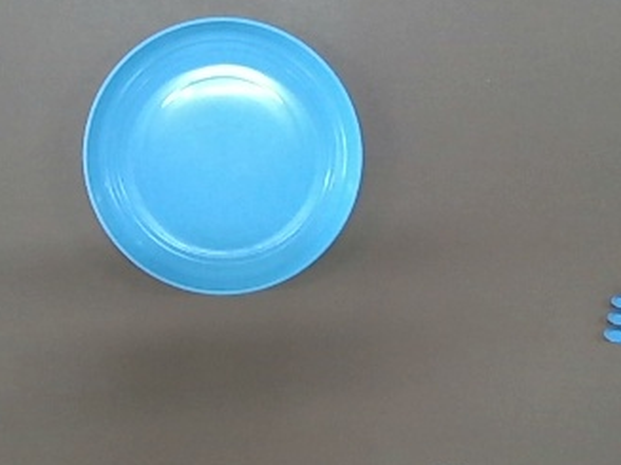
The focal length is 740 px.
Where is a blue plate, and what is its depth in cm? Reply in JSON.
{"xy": [225, 137], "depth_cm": 53.8}
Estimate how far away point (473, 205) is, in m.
0.560
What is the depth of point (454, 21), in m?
0.539
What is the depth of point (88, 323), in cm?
55.7
